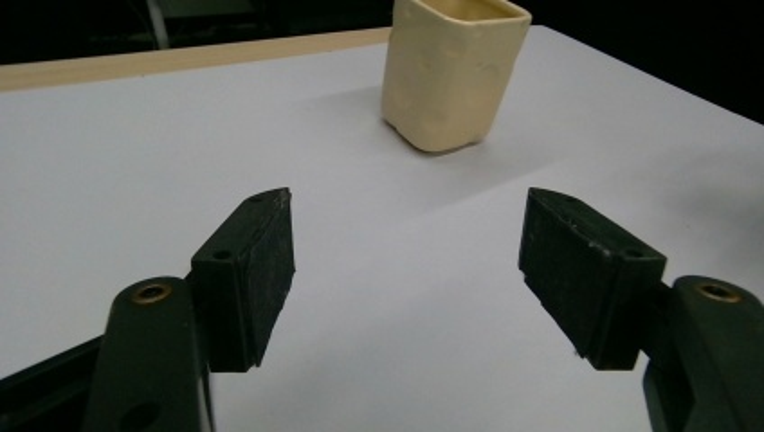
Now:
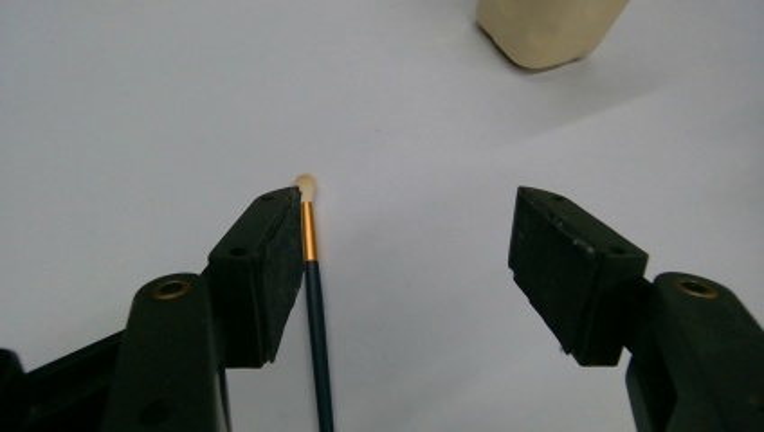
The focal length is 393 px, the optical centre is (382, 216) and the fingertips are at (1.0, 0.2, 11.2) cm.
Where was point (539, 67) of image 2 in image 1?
[440, 150]
